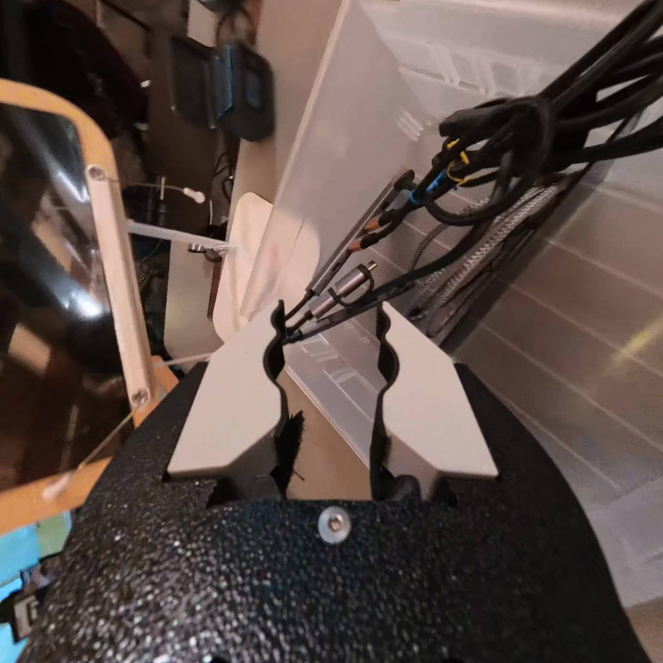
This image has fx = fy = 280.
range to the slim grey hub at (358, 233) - 18.7 centimeters
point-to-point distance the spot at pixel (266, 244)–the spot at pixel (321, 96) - 9.9 centimeters
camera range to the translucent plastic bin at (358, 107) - 19.0 centimeters
